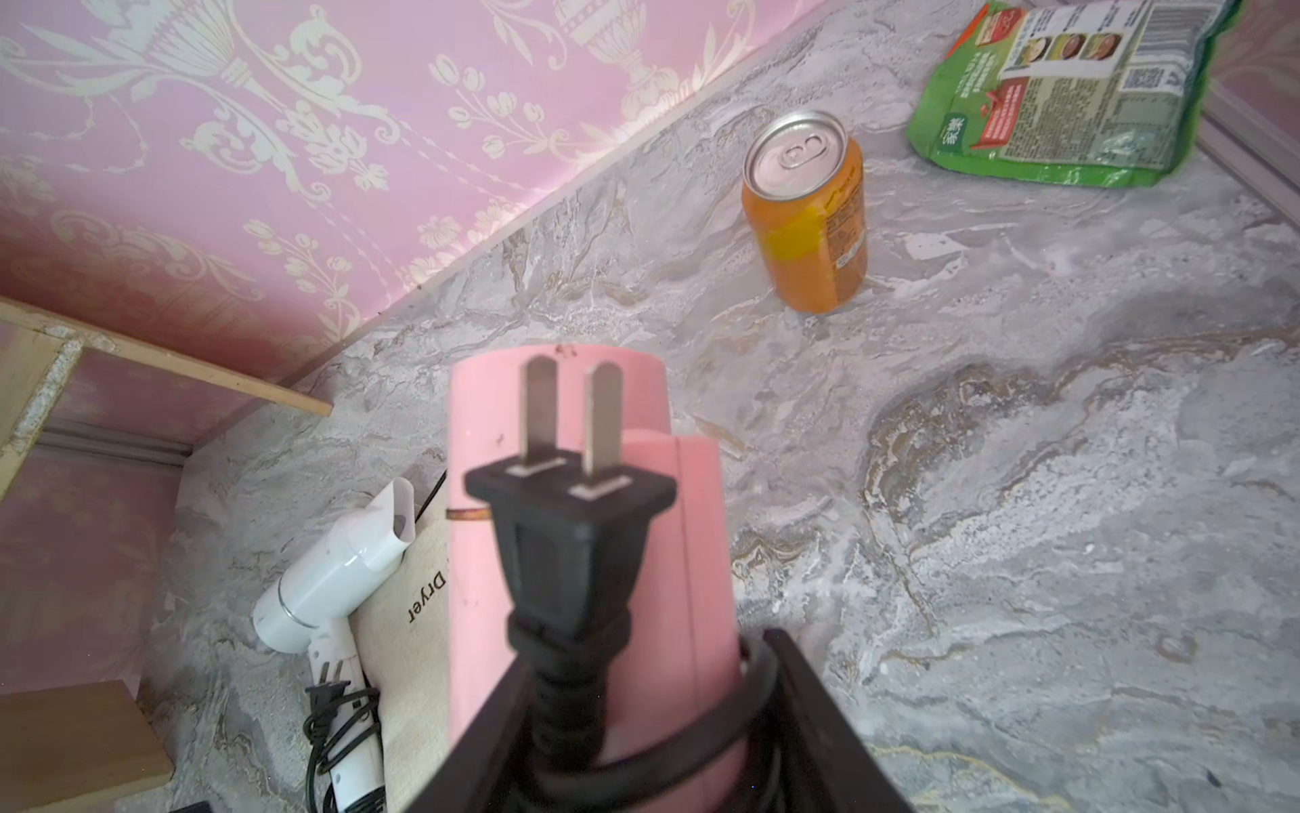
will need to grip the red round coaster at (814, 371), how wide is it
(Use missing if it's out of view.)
missing
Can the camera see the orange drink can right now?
yes
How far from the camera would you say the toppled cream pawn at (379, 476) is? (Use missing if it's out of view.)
missing
